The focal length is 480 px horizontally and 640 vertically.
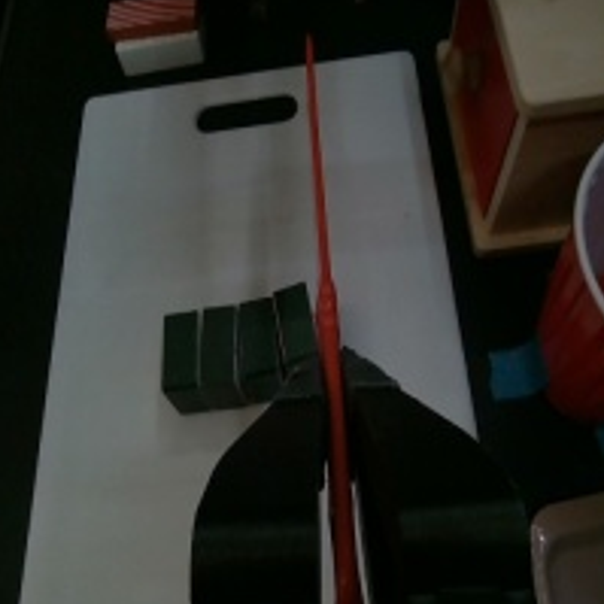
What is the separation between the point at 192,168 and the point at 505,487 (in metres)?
0.34

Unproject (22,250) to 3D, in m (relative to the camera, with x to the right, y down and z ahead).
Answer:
(-0.213, -0.029, 0.363)

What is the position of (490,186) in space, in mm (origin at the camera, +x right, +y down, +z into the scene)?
(123, -57, 310)

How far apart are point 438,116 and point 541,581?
0.26 meters

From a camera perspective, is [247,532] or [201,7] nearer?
[247,532]

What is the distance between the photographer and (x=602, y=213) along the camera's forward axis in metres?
0.24

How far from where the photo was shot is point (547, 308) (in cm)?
25.8

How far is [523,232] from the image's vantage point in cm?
32.0

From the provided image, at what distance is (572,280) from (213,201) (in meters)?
0.25

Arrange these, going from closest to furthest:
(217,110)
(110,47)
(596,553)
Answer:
(596,553) < (217,110) < (110,47)

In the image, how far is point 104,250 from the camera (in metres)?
0.36

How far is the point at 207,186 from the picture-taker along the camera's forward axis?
0.37 m

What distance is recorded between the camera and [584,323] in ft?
0.69

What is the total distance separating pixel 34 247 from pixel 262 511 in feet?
1.16

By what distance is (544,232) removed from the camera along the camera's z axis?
0.32 meters

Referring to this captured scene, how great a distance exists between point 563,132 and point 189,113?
27.9 cm

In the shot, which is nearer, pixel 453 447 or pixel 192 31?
pixel 453 447

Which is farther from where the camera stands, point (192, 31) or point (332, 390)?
point (192, 31)

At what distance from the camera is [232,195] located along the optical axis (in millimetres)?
363

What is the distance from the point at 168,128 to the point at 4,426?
0.21 m

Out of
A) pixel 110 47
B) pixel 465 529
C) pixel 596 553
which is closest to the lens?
pixel 465 529

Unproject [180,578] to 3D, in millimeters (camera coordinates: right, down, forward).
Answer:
(-70, 119, 268)

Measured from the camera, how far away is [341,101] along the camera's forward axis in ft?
1.27
